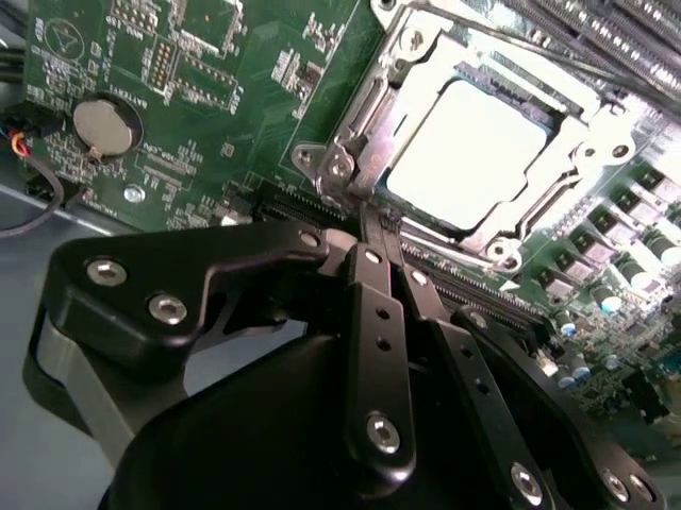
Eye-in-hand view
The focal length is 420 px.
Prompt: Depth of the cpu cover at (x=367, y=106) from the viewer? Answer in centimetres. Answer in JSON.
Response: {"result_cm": 13.4}

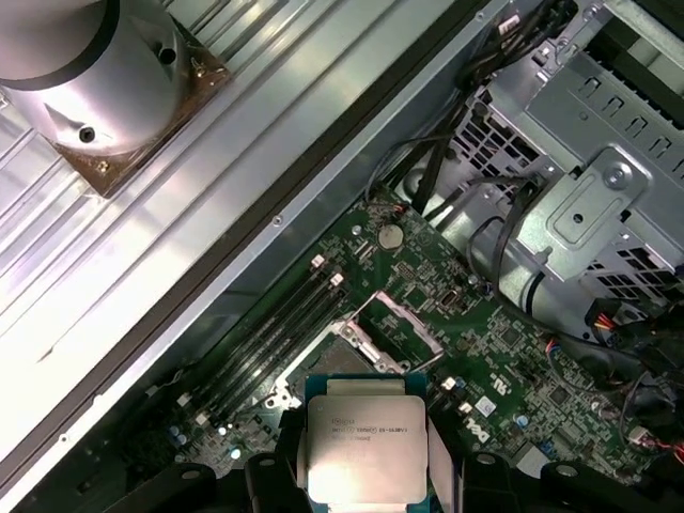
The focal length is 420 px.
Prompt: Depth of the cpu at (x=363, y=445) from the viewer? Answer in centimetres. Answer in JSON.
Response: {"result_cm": 14.8}

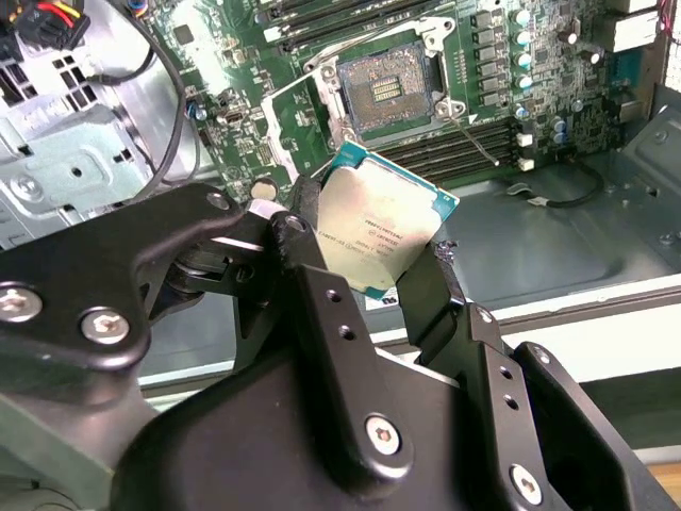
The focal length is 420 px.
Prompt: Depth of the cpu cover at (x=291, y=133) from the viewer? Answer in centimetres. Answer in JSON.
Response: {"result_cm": 31.6}

